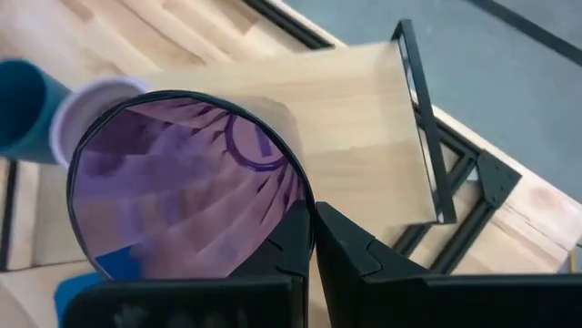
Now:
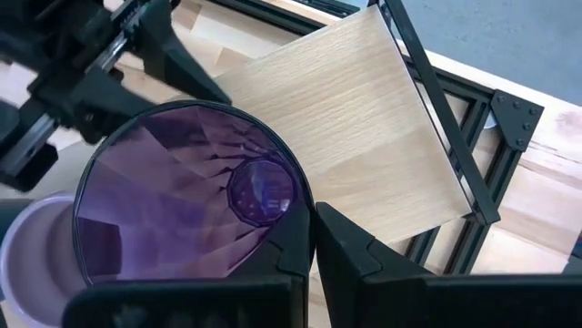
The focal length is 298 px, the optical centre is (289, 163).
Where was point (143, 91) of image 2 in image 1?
[184, 71]
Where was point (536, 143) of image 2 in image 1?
[511, 207]
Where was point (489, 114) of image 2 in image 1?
[474, 168]
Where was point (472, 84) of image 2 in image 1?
[464, 139]
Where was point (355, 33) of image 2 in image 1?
[372, 56]
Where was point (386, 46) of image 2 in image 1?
[395, 71]
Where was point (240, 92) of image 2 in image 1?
[269, 74]
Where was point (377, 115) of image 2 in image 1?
[375, 120]
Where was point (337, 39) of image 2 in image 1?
[357, 57]
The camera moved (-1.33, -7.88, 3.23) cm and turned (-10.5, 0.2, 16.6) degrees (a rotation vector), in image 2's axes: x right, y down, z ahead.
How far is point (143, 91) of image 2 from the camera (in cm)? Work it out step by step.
In image 1: (184, 71)
Lens distortion: small
Corrected for the turn = (184, 71) rotated by (10.5, -0.2, -16.6) degrees = (144, 45)
Disparity in y = 45 - 91 = -46 px
Pixels from centre = 45 - 163 = -118 px
Depth = (focal length * move down - pixels from centre * move ahead) / disparity = (298 * (-7.88) - (-118) * 3.23) / (-46) = (-2348.24 - (-381.14)) / (-46) = -1967.1 / (-46) = 42.8 cm
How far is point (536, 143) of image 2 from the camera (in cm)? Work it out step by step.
In image 1: (511, 207)
Lens distortion: small
Corrected for the turn = (511, 207) rotated by (10.5, -0.2, -16.6) degrees = (507, 87)
Disparity in y = 87 - 143 = -56 px
Pixels from centre = 87 - 163 = -76 px
Depth = (focal length * move down - pixels from centre * move ahead) / disparity = (298 * (-7.88) - (-76) * 3.23) / (-56) = (-2348.24 - (-245.48)) / (-56) = -2102.76 / (-56) = 37.5 cm
